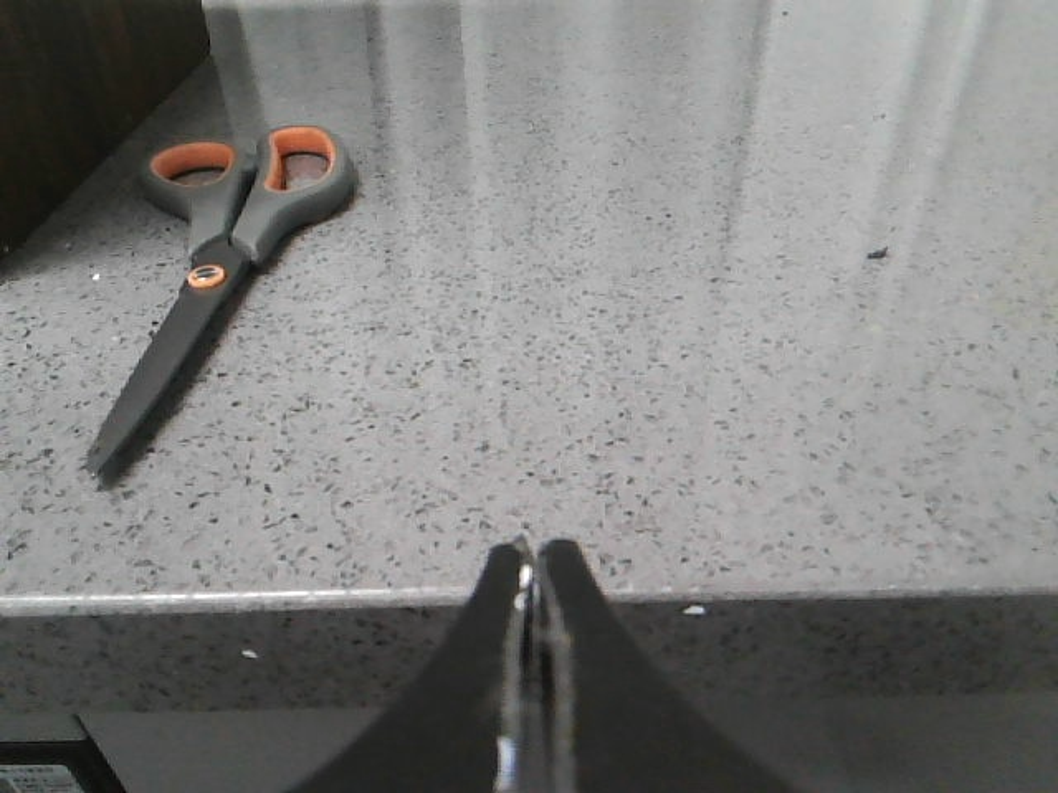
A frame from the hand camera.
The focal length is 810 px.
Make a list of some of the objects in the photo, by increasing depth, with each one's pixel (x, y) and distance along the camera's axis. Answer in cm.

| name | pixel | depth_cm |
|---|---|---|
| gray scissors | [237, 205] | 28.3 |
| dark brown box | [76, 76] | 31.9 |

